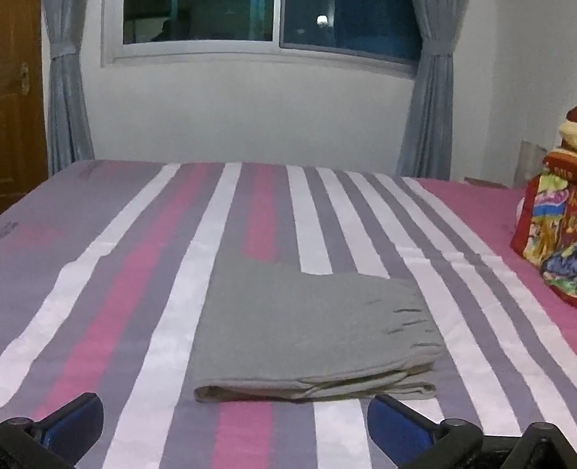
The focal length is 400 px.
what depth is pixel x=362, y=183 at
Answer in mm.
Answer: ~1237 mm
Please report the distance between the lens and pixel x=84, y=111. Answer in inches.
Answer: ~71 in
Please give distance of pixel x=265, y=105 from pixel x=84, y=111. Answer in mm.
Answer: ~922 mm
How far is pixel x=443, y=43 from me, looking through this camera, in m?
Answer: ~1.77 m
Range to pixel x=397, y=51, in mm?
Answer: ~1928 mm
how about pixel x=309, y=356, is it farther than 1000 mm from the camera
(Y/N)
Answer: N
